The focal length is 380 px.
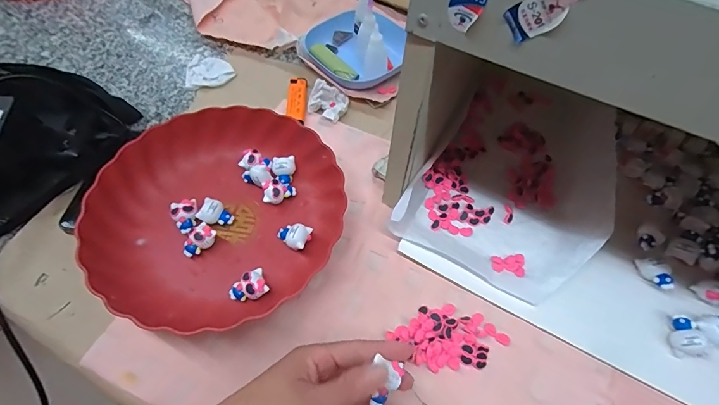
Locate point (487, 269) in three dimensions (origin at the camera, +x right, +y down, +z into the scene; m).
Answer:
(0.126, 0.066, 0.373)

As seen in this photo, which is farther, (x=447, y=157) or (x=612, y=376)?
(x=447, y=157)

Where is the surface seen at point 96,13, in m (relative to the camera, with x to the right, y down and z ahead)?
(-0.425, -0.305, 0.612)

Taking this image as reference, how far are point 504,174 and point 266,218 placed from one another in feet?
0.89

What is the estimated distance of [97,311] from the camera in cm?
36.1

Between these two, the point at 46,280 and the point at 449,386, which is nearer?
the point at 449,386

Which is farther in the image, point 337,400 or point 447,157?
point 447,157

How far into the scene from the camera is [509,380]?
0.33m

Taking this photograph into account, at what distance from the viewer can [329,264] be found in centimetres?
38.2

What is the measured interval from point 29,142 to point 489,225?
1.637ft

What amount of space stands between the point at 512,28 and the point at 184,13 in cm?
58.8

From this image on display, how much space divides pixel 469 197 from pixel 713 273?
245 mm

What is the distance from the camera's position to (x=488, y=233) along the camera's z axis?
1.290 feet

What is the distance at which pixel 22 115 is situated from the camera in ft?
1.34

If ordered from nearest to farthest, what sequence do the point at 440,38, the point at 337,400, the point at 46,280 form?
the point at 440,38 → the point at 337,400 → the point at 46,280

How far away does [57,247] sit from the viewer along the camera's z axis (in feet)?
1.28

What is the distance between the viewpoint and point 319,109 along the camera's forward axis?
19.51 inches

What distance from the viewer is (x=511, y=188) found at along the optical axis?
0.42 m

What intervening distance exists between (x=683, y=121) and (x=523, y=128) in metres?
0.25

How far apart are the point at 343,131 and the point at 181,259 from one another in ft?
0.77

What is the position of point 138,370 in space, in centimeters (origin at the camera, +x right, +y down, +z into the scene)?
(-19.9, 15.1, 34.1)

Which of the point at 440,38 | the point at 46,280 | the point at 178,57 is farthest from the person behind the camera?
the point at 178,57

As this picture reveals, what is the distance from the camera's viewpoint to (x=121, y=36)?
0.58m
